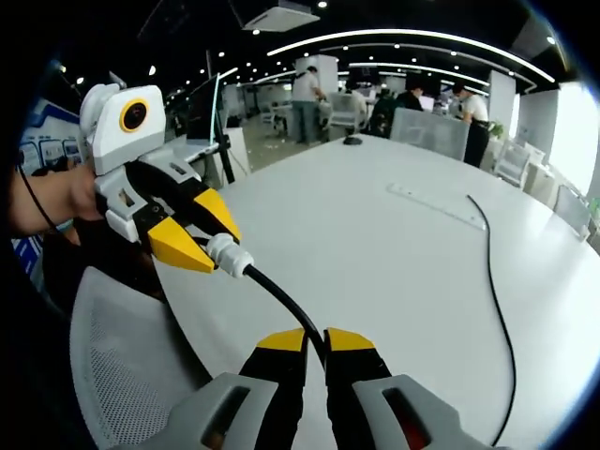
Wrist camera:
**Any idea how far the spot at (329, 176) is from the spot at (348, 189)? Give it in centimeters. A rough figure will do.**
10cm

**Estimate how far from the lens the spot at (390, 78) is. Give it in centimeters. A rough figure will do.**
369cm

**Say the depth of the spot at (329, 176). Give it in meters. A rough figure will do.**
0.61m

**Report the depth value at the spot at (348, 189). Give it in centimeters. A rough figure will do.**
53cm

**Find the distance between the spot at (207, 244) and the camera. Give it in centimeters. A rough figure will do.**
12cm

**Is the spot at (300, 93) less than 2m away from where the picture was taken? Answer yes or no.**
no

